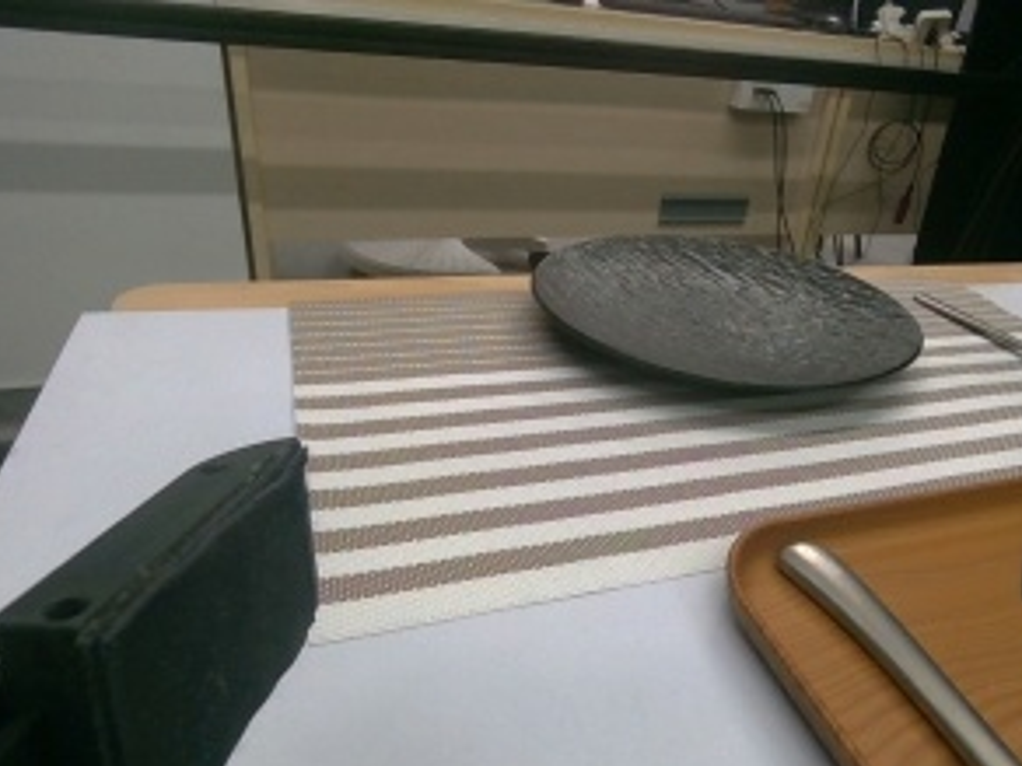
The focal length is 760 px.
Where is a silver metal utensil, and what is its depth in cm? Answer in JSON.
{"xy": [813, 568], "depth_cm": 24.1}
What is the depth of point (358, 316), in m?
0.40
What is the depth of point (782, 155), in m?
1.61
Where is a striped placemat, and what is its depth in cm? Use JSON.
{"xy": [533, 477], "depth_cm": 28.3}
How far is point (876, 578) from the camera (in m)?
0.25
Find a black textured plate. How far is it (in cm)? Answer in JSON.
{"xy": [729, 313], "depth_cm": 43.0}
